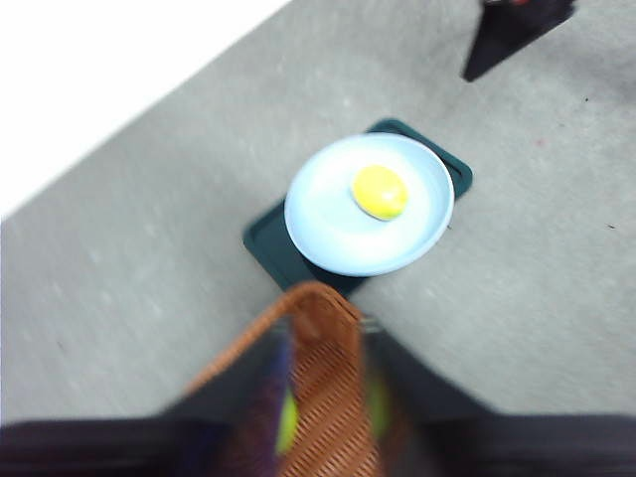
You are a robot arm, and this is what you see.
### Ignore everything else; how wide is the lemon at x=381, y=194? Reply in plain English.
Close to 68 millimeters.

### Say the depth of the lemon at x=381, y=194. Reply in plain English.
It's roughly 517 millimeters from the lens.

